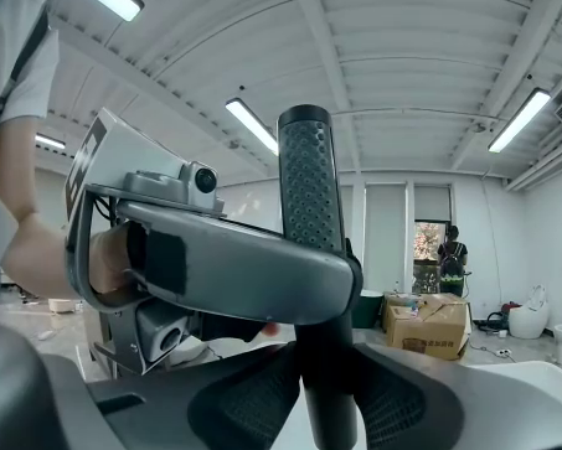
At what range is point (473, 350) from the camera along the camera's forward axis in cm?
142.6

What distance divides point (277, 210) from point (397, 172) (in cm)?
298.1

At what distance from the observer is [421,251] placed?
10.468 ft

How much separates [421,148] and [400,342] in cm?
344.4

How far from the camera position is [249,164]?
14.303 ft

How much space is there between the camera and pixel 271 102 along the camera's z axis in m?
2.71

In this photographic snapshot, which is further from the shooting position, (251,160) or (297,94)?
(251,160)

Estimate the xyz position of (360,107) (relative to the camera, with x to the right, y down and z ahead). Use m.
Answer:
(1.104, -1.810, 2.459)

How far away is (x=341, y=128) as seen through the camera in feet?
9.89

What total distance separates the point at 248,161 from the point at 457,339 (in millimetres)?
4840

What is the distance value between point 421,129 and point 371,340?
3533mm

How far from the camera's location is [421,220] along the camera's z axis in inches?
130.16

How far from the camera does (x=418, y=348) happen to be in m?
1.46

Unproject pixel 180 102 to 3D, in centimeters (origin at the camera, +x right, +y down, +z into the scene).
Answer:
(-165.0, -194.6, 269.4)

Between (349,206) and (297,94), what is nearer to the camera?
(297,94)

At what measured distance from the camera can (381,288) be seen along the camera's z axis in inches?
135.06

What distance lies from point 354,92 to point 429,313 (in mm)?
3035

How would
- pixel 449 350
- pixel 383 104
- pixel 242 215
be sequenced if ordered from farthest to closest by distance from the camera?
pixel 242 215, pixel 383 104, pixel 449 350

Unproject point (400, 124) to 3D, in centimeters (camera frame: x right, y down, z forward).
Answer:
(184.6, -171.2, 252.9)

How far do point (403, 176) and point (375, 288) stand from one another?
2.55 m

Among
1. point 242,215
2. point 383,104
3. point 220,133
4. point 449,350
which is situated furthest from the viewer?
point 242,215

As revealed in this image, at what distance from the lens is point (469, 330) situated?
47.76 inches

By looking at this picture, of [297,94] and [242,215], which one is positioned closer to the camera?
[297,94]
